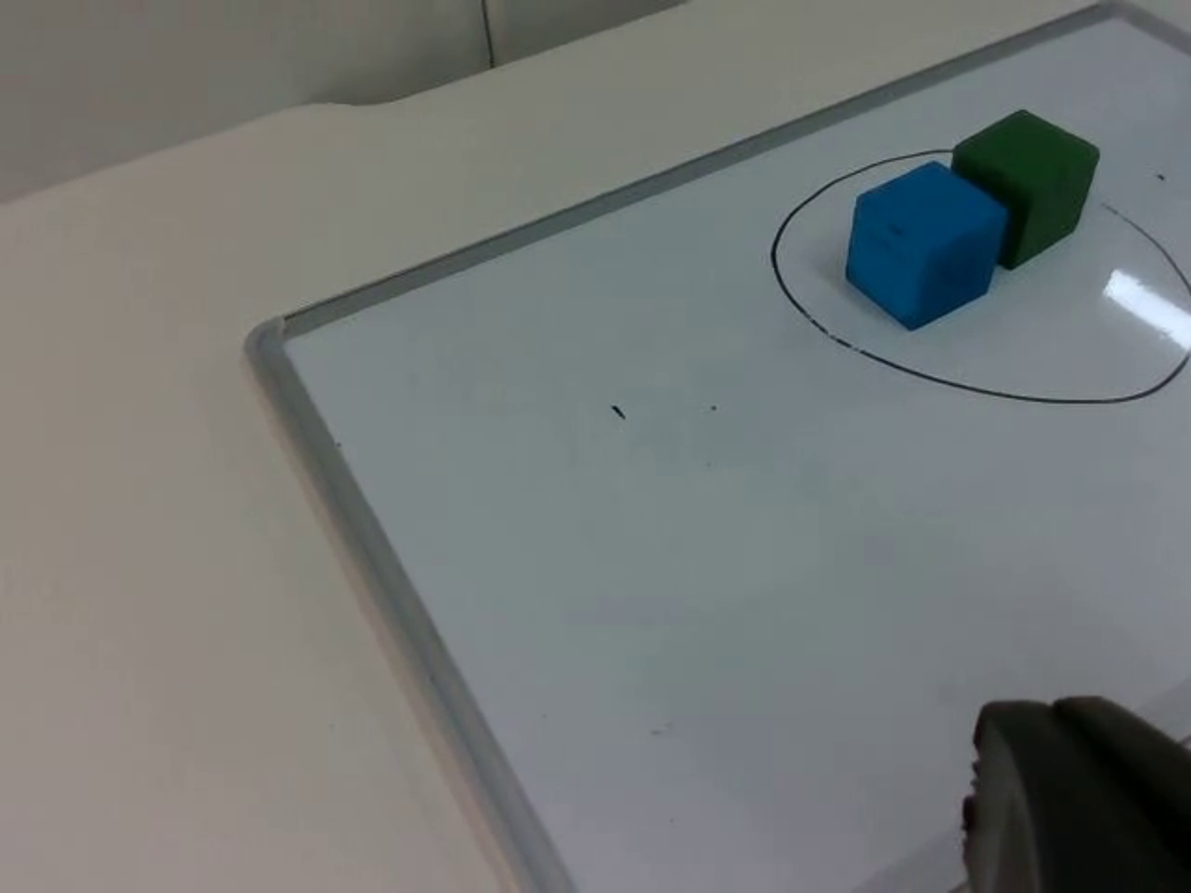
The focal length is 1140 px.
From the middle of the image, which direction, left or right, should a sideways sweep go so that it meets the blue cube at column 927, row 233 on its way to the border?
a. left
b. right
b. right

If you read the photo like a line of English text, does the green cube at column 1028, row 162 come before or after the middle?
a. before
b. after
b. after

